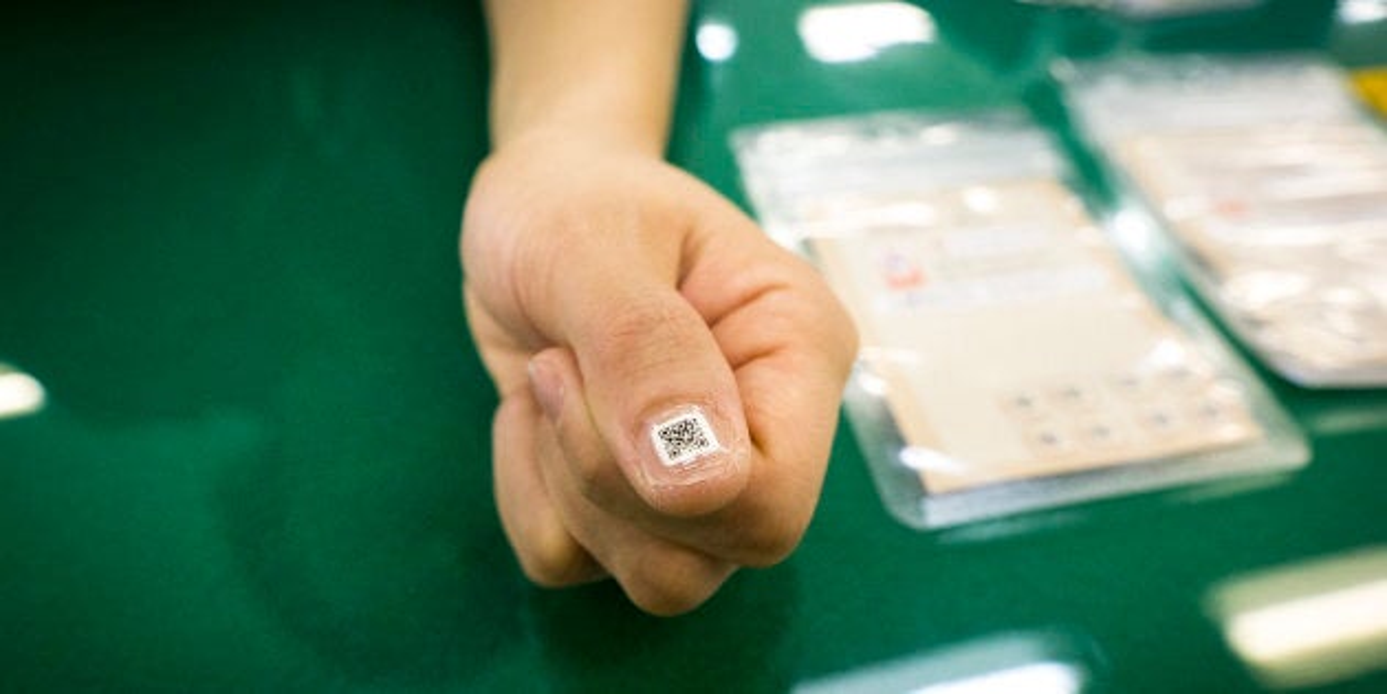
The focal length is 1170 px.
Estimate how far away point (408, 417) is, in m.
0.211
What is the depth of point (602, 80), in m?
0.246
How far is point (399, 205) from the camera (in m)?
0.247
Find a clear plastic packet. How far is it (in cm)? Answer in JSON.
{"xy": [1002, 322], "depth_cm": 23.4}
